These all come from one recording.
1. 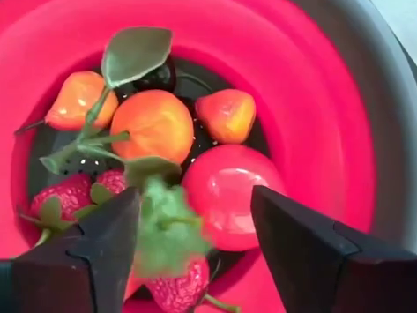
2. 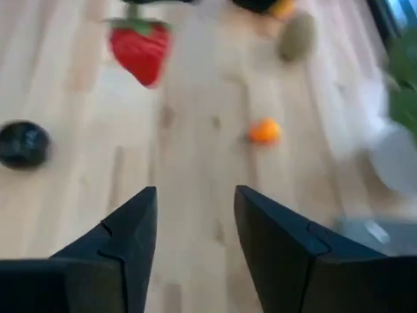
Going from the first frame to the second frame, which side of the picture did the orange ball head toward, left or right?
Right
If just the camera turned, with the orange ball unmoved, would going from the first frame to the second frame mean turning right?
No
